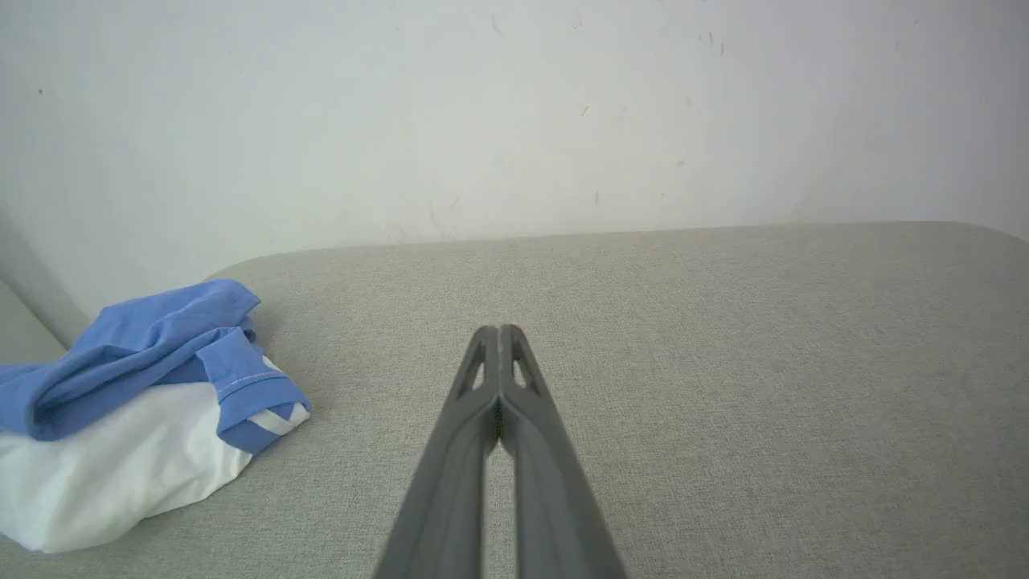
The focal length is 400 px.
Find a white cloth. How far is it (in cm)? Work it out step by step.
Pixel: (148, 461)
Edges: (103, 418), (135, 523)
Apparent span = √((135 − 103)² + (523 − 418)²) = 110 px
Actual span ≈ 6.1 cm
Distance = focal length × actual span ÷ apparent span = 400 × 6.1 ÷ 110 = 22.2 cm
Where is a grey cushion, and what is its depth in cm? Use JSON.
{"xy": [784, 364], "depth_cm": 28.2}
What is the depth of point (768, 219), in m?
0.663
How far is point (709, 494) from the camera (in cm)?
21.6
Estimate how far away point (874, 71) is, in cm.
53.0
